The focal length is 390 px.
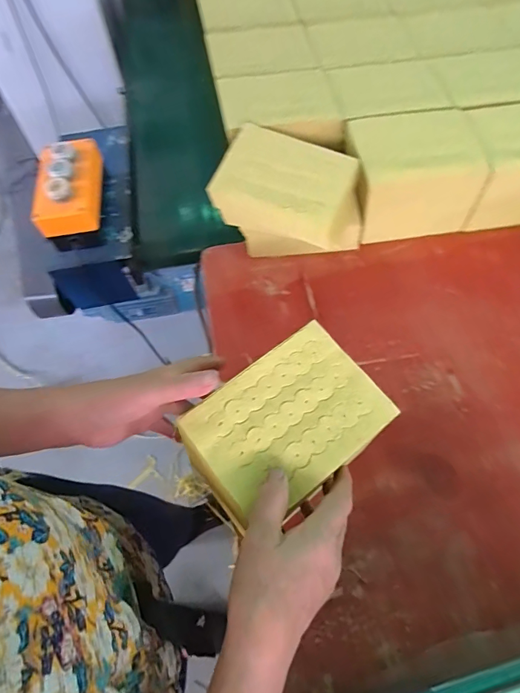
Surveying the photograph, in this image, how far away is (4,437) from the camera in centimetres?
31.6

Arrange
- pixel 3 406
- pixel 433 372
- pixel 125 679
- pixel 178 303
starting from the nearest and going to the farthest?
pixel 125 679 < pixel 3 406 < pixel 433 372 < pixel 178 303

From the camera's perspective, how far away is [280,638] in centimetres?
25.6

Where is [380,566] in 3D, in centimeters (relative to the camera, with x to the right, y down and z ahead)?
(12.1, 22.1, 39.3)

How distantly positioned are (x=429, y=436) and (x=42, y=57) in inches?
48.86

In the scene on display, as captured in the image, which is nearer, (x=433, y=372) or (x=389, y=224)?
(x=433, y=372)

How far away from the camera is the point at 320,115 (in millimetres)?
546

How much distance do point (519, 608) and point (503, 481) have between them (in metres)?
0.12

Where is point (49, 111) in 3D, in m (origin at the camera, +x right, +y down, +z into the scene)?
(-0.605, -0.674, 1.124)

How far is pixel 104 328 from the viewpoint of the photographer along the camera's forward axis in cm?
163.9

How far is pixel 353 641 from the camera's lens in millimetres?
363

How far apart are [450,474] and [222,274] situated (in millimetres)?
384

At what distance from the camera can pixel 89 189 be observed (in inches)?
20.27

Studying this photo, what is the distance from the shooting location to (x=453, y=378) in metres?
0.49

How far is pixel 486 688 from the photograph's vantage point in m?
0.28

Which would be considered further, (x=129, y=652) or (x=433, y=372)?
(x=433, y=372)

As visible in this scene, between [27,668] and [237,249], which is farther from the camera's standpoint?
[237,249]

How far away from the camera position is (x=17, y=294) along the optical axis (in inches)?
59.46

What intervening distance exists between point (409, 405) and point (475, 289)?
0.700 ft

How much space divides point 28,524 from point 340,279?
460mm

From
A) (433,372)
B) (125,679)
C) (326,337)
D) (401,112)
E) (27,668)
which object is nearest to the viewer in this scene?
(27,668)

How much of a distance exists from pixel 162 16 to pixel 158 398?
125.7 centimetres

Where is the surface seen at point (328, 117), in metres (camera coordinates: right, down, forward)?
(0.095, -0.318, 0.545)
